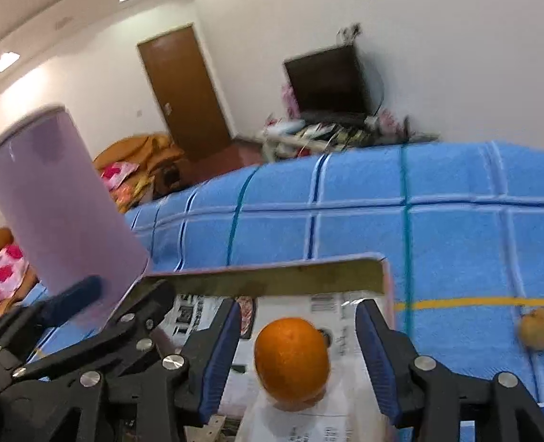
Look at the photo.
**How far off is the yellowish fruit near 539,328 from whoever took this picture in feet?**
0.3

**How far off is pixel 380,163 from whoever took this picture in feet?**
0.8

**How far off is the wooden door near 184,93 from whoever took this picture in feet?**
12.5

